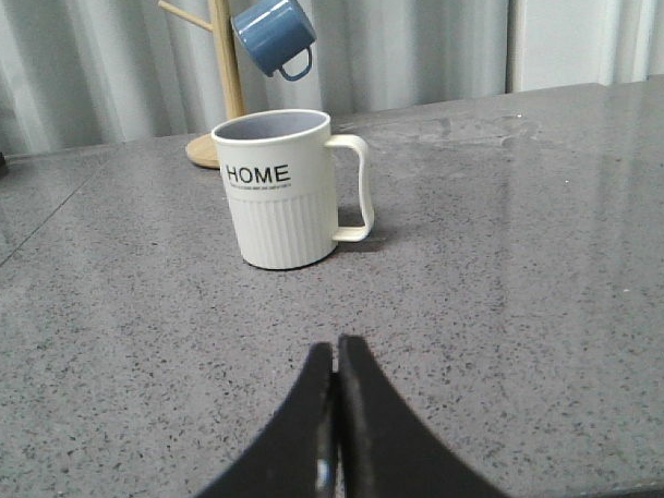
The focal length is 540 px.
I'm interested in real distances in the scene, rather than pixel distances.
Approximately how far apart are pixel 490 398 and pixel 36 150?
750mm

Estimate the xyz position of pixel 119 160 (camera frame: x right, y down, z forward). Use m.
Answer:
(-0.268, -0.112, 0.679)

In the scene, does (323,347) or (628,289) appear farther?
(628,289)

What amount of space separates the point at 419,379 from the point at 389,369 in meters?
0.02

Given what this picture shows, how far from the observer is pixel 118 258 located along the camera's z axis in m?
0.43

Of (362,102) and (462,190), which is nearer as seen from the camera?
(462,190)

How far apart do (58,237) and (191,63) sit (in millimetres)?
361

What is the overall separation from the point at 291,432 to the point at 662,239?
0.37m

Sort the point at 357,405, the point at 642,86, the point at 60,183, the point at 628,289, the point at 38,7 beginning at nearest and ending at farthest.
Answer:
the point at 357,405
the point at 628,289
the point at 60,183
the point at 38,7
the point at 642,86

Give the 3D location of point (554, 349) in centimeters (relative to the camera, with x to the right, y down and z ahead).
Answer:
(11.5, 5.2, 28.1)

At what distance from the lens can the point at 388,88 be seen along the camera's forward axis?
31.03 inches

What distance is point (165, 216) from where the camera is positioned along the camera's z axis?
1.628 feet

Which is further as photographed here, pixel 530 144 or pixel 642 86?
pixel 642 86

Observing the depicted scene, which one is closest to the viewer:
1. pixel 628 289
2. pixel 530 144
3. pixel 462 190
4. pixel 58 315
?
pixel 628 289

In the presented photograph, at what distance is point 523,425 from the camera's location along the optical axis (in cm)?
23.9

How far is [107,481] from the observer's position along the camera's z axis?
23.6 cm

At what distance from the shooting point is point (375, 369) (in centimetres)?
9.8

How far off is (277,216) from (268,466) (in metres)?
0.30

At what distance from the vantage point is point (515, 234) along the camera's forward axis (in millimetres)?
395

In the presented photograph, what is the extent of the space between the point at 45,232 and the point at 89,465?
308mm

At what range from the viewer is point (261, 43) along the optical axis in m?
0.56

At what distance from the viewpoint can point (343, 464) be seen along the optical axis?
9.7cm

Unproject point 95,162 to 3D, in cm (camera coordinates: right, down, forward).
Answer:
(-29.8, -10.9, 67.9)
